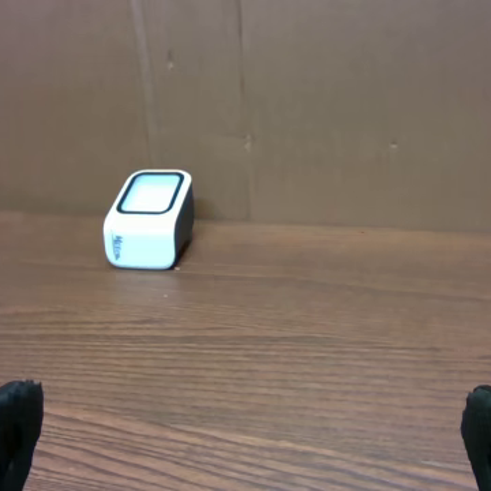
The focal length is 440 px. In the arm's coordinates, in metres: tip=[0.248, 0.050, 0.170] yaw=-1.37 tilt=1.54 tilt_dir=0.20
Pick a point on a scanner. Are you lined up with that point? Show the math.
Scanner: at (149, 217)
Spot straight below the gripper: below the image
Offset right in the image: about -0.130 m
Offset up in the image: about 0.405 m
Image right, in the arm's axes = (cos(yaw), sin(yaw)) = (cos(-1.37), sin(-1.37)) = (0.199, -0.980)
Image up, in the arm's axes = (-sin(yaw), cos(yaw)) = (0.980, 0.199)
Move = offset right * image right + offset up * image up = -0.130 * (0.199, -0.980) + 0.405 * (0.980, 0.199) = (0.371, 0.208) m
Goal = tip + move = (0.248, 0.050) + (0.371, 0.208) = (0.619, 0.258) m
Distance to move = sqrt(0.371^2 + 0.208^2) = 0.425 m
Lined up (within 0.02 m)? 0.425 >= 0.02, so no
